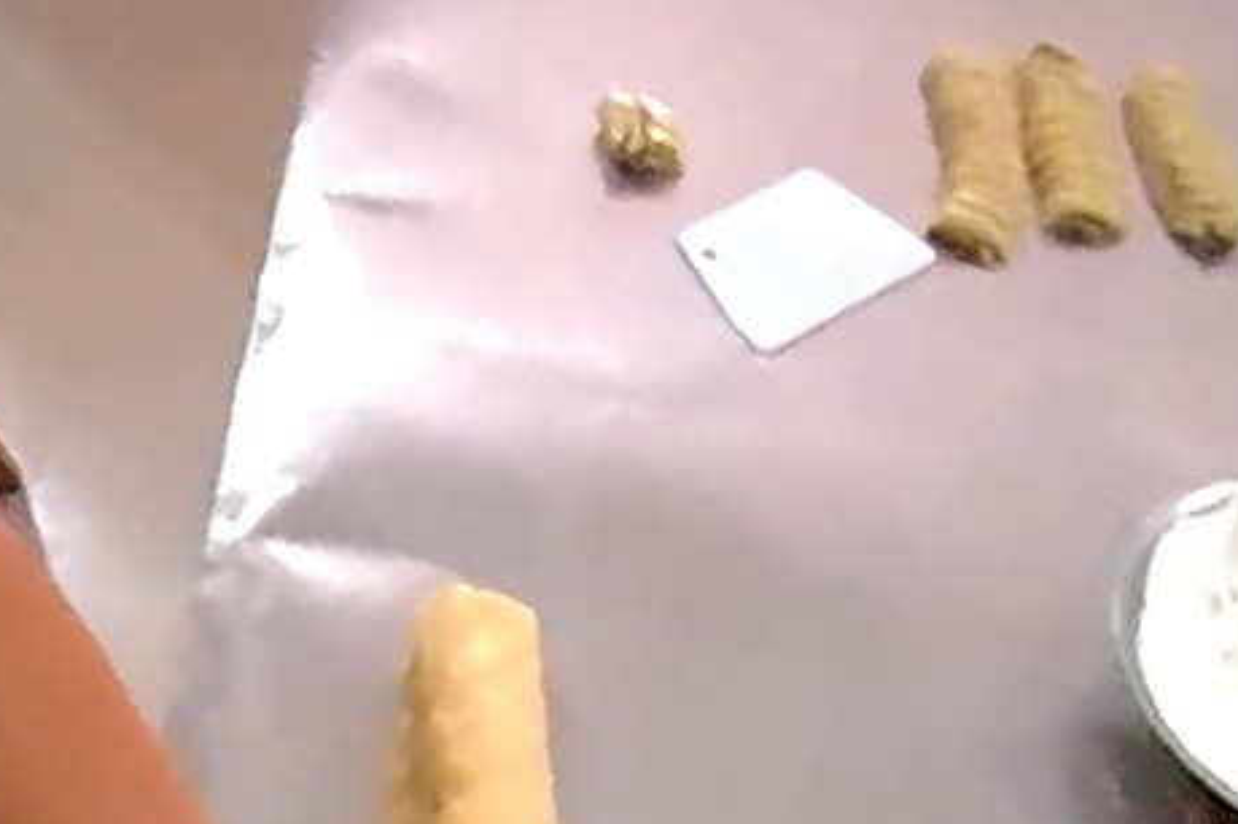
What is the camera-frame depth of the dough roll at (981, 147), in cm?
95.3
